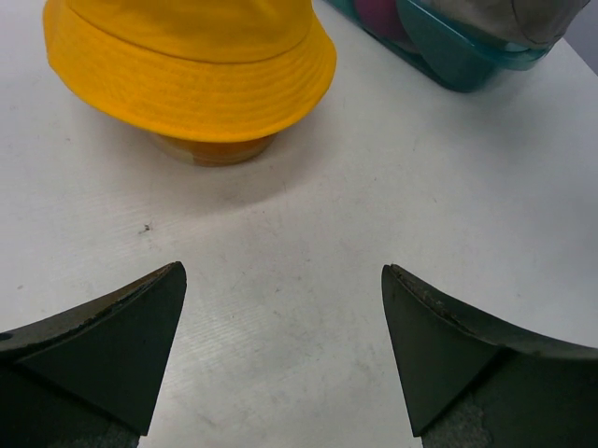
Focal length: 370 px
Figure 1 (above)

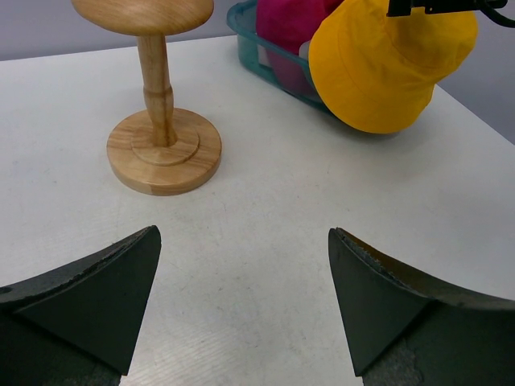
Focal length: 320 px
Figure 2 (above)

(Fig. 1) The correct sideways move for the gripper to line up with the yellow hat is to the left.
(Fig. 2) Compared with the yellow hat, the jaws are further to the left in the image.
